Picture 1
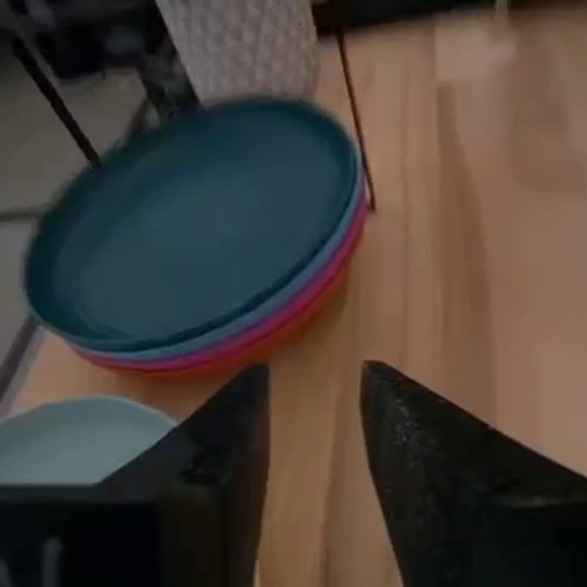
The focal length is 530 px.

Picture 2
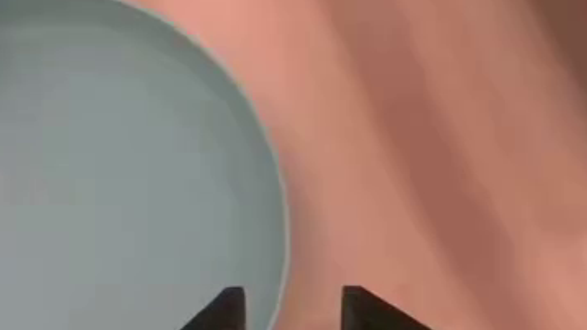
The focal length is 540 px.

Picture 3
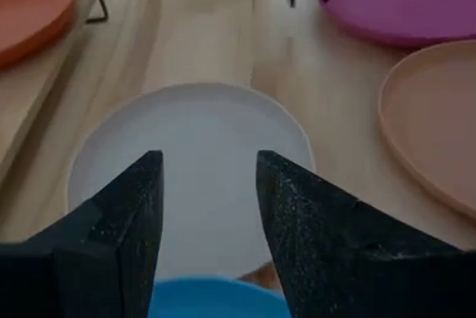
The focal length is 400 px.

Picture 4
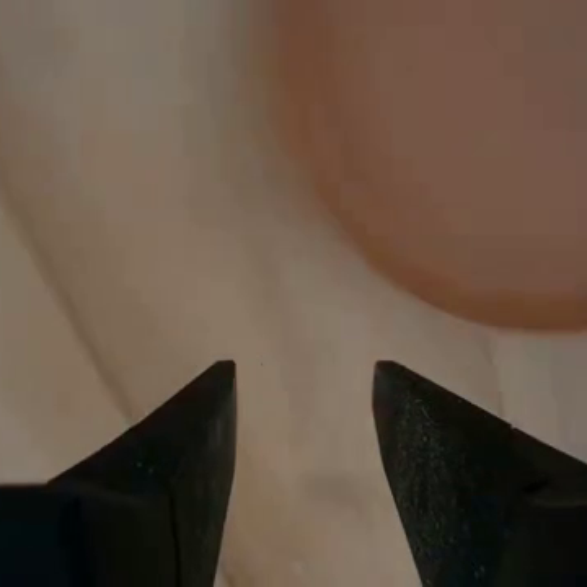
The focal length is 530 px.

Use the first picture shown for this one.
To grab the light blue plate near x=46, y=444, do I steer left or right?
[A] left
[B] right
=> A
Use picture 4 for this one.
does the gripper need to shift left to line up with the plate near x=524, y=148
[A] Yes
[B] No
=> B
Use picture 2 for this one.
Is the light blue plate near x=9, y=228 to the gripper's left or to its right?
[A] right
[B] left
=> B
